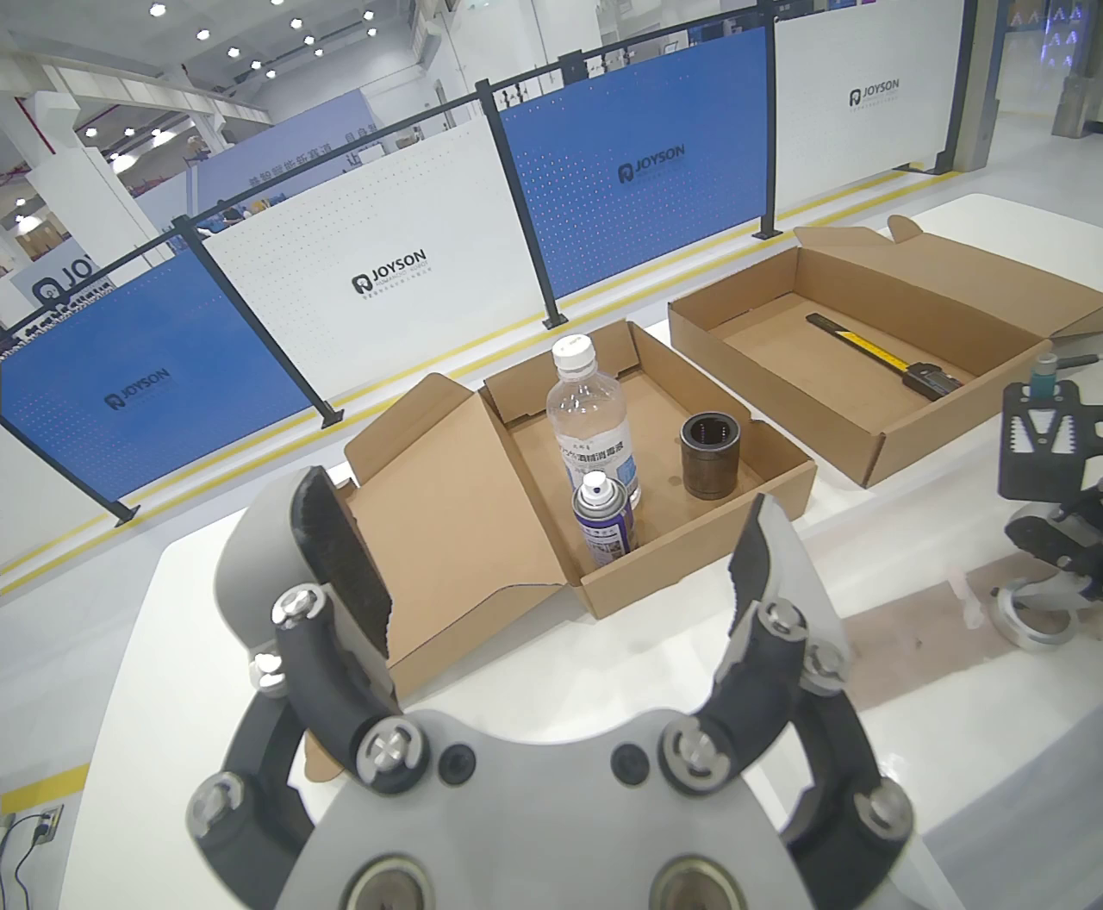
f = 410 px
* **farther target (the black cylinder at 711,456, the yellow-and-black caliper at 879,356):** yellow-and-black caliper
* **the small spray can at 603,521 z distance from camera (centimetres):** 30.6
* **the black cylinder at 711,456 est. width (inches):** 1.9
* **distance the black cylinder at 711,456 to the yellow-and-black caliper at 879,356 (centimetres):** 28.2
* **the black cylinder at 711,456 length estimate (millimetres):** 82
